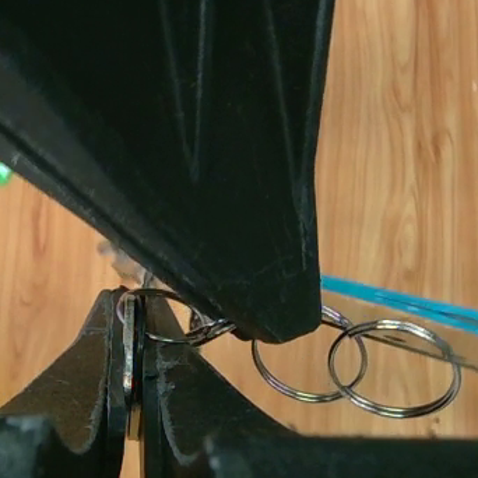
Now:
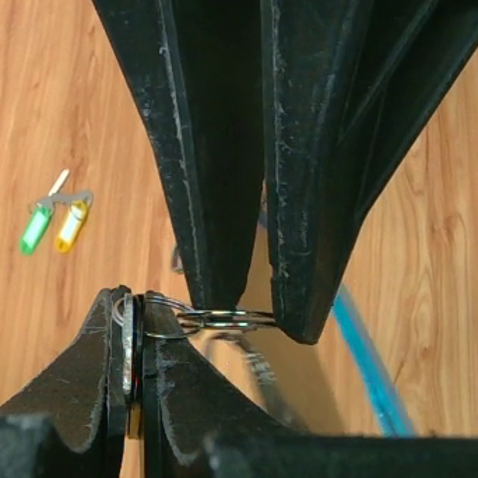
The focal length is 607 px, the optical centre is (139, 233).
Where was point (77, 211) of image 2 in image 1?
hidden
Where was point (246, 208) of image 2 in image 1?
moved
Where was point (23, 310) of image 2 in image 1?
out of view
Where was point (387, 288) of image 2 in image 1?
[371, 209]
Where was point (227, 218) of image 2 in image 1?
moved
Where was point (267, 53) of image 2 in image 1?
moved
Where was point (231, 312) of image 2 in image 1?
moved
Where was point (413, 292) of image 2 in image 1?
[397, 213]
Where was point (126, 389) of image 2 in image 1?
on the gripper
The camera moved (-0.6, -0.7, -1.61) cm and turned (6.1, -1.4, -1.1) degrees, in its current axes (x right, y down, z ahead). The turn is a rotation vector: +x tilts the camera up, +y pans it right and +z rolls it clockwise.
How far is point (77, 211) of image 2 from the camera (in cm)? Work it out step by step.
Same point in image 1: hidden, so can't triangulate
Depth ≈ 52.9 cm
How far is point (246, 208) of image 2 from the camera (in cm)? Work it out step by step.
Same point in image 1: it moved, so can't triangulate
Depth ≈ 12.8 cm
